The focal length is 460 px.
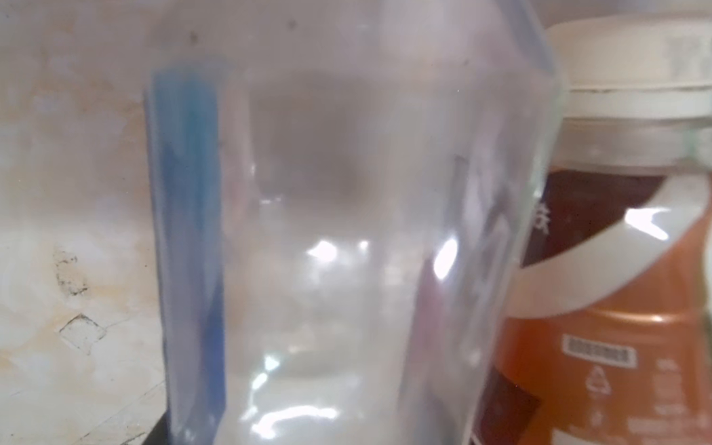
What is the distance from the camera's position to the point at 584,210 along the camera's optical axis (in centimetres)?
9.8

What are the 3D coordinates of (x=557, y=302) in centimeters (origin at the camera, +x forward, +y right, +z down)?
(10.4, 4.1, 1.5)

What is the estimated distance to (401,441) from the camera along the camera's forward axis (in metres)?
0.069

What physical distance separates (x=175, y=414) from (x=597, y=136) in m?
0.093

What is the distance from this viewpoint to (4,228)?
0.123 metres

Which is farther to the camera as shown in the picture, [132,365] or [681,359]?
[132,365]

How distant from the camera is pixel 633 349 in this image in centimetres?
9.8

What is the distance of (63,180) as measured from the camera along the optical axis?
0.389ft

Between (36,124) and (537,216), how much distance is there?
0.128 metres

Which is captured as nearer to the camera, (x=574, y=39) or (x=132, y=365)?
(x=574, y=39)

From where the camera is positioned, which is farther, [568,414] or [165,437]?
[568,414]

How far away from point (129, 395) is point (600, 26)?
0.163 metres

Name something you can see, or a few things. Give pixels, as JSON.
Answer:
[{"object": "clear blue-capped bottle", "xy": [344, 138]}]

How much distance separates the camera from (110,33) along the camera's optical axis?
10.4cm

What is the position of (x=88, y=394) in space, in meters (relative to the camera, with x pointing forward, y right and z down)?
(0.150, -0.091, 0.054)

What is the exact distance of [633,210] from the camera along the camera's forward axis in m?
0.094

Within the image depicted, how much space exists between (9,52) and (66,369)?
0.314 feet

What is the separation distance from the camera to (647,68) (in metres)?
0.088
